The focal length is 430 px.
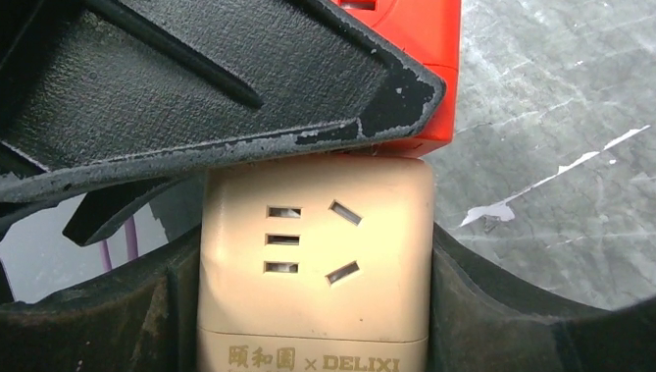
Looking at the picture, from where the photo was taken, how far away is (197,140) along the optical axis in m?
0.080

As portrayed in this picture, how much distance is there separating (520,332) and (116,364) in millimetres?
63

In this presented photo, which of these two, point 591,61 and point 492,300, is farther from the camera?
point 591,61

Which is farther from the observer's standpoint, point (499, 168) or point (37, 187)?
point (499, 168)

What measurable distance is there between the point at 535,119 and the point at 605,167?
0.150 ft

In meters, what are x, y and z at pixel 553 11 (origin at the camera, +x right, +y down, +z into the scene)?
(0.134, -0.104, 0.243)

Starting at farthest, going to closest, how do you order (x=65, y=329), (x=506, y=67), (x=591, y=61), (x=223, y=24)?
(x=506, y=67) > (x=591, y=61) > (x=223, y=24) > (x=65, y=329)

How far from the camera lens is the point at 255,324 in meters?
0.100

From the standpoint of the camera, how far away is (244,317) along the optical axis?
0.327 feet

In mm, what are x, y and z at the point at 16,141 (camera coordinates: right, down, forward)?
(-58, -8, 79)

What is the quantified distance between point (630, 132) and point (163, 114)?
24.5 cm

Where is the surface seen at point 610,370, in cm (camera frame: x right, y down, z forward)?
(3.0, 1.9, 4.5)

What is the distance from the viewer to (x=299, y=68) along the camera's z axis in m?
0.080

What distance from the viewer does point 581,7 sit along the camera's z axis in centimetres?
23.6

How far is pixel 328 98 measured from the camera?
8.1cm

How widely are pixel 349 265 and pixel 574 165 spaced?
19.6cm

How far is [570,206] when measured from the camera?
239 mm

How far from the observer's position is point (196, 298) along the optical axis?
0.349 feet

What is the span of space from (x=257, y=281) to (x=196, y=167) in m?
0.033

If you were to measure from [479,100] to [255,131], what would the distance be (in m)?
0.217

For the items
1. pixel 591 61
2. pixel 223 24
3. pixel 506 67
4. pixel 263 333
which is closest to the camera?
pixel 223 24

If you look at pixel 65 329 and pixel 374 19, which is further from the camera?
pixel 374 19

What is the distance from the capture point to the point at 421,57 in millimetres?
89
